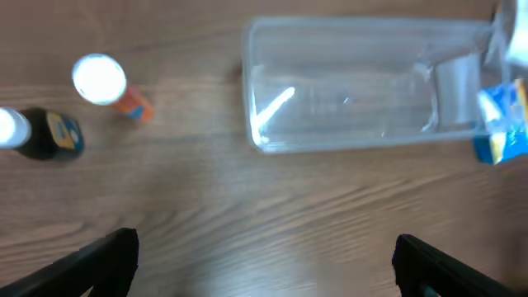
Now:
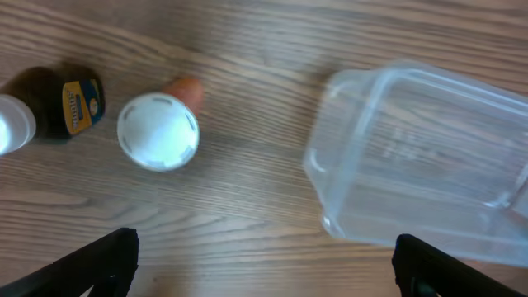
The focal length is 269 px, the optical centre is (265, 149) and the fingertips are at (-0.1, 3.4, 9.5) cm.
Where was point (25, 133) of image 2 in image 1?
[24, 127]
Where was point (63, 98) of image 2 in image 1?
[48, 120]
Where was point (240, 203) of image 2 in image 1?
[211, 190]
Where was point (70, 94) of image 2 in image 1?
[54, 120]
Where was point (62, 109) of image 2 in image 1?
[48, 127]
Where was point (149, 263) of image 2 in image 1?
[149, 273]
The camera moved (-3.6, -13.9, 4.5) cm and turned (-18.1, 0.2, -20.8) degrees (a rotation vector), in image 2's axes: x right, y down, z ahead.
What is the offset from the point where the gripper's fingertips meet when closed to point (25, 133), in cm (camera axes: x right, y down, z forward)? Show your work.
Match in image 1: (24, 127)
Lens distortion: small
Corrected for the turn = (24, 127) rotated by (18.1, -0.2, 20.8) degrees = (32, -63)
Shift in y = -63 - 133 = -196 px
Pixels from centre = -63 - 149 = -212 px
Depth = (focal length * move down - pixels from centre * move ahead) / shift = (269 * (-13.9) - (-212) * 4.5) / (-196) = (-3739.1 - (-954)) / (-196) = -2785.1 / (-196) = 14.2 cm
Right of the camera = (x - centre x) * depth / focal length = (25 - 265) * 14.2 / 269 = -12.7 cm
Down from the camera = (y - centre y) * depth / focal length = (133 - 149) * 14.2 / 269 = -0.8 cm
Offset = (right, down, depth) - fingertips = (-12.7, -0.8, 14.2) - (-0.1, 3.4, 9.5) = (-12.6, -4.2, 4.7) cm
If I closed now, would that point be between the fingertips? no
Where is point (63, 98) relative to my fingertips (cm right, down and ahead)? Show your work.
Match in image 1: (48, 120)
Lens distortion: small
Corrected for the turn = (48, 120) rotated by (18.1, -0.2, 20.8) degrees = (60, -62)
Shift in y = -62 - 98 = -160 px
Pixels from centre = -62 - 149 = -211 px
Depth = (focal length * move down - pixels from centre * move ahead) / shift = (269 * (-13.9) - (-211) * 4.5) / (-160) = (-3739.1 - (-949.5)) / (-160) = -2789.6 / (-160) = 17.4 cm
Right of the camera: about -13.3 cm
Down from the camera: about -3.3 cm
Offset = (right, down, depth) - fingertips = (-13.3, -3.3, 17.4) - (-0.1, 3.4, 9.5) = (-13.2, -6.7, 7.9) cm
If I closed now, would that point be between the fingertips? no
